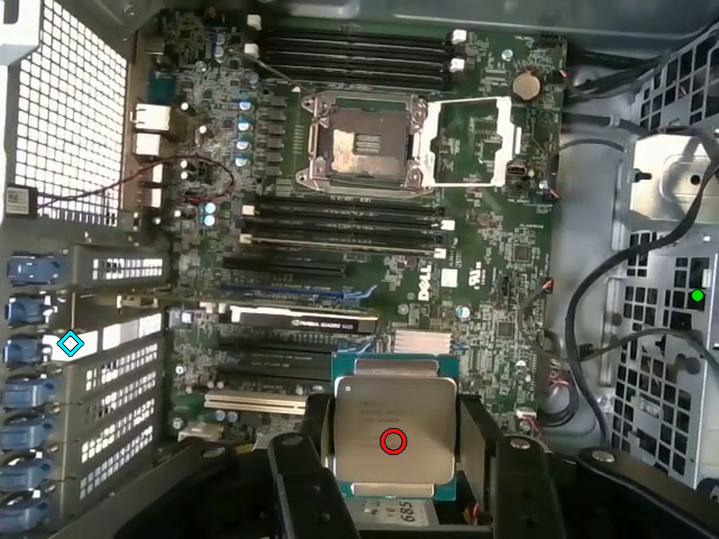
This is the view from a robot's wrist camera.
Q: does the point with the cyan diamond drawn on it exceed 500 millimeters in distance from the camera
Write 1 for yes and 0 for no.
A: 0
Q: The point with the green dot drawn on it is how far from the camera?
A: 267 millimeters or so.
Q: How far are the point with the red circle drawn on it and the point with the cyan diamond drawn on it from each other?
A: About 180 millimeters, straight-line.
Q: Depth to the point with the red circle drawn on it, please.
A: 156 millimeters or so.
